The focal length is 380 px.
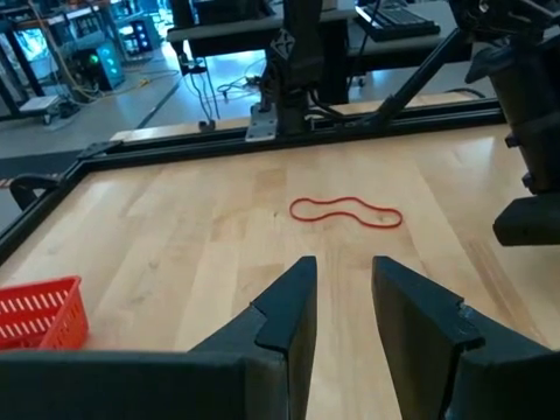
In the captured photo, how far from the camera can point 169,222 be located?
50.2 cm

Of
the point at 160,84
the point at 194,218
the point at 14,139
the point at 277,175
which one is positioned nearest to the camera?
the point at 194,218

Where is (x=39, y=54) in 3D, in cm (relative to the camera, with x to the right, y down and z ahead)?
(-257.5, -167.2, 426.4)

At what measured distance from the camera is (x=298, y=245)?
0.42m

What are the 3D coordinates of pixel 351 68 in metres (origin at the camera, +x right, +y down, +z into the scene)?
(0.173, -0.340, 0.897)

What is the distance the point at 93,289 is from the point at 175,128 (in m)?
0.43

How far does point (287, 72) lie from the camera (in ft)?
1.80

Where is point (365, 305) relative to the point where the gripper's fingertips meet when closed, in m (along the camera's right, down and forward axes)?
(0.058, 0.066, 0.227)

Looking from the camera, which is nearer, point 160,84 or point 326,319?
point 326,319

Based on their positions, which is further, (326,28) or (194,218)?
(326,28)

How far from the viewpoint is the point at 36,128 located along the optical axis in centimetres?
381.3

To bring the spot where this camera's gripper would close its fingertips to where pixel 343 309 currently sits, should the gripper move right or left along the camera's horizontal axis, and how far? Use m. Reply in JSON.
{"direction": "right", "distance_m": 0.038}

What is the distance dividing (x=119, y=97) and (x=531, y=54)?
15.269 feet

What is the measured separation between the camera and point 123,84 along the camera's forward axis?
4.72 meters

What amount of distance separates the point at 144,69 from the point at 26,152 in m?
2.20

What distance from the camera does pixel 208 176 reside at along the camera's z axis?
0.59 meters

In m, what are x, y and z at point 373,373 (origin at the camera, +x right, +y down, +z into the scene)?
(0.071, 0.124, 0.279)

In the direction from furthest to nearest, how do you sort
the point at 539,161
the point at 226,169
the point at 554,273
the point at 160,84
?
the point at 160,84 → the point at 226,169 → the point at 554,273 → the point at 539,161

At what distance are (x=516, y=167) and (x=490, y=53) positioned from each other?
24.3cm

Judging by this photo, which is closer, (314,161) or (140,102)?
(314,161)

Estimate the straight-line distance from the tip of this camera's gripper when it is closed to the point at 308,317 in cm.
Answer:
3.2

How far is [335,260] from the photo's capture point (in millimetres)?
391

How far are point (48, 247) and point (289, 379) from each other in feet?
1.73

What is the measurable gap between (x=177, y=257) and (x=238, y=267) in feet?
0.26

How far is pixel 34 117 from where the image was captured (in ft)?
12.71

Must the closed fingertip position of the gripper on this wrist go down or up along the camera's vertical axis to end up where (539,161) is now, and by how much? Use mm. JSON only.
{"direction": "up", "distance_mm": 61}

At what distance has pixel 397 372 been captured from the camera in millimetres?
83
